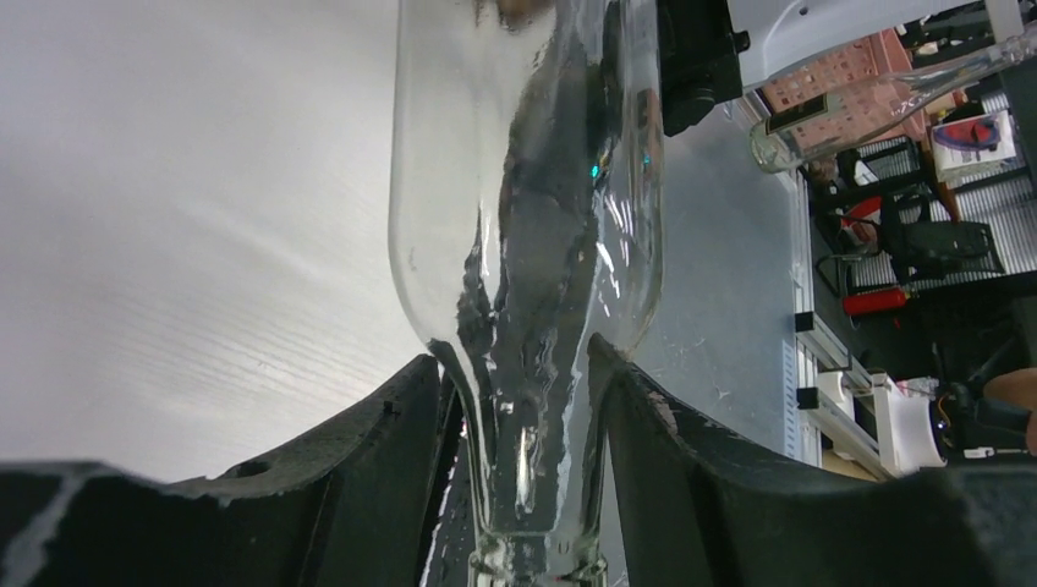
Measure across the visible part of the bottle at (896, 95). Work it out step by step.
Real size ≈ 7.1 cm
Endpoints: (888, 73), (905, 120)
Apparent size = √((905 - 888)² + (120 - 73)²) = 50 px
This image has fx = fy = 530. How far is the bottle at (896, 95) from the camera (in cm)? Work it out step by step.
Depth = focal length · real size / apparent size = 530 · 7.1 / 50 = 75.3 cm
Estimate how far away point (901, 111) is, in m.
0.738
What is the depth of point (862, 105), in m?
0.754
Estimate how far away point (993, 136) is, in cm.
248.5
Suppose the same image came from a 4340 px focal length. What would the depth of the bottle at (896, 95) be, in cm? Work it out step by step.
Depth = focal length · real size / apparent size = 4340 · 7.1 / 50 = 616.3 cm
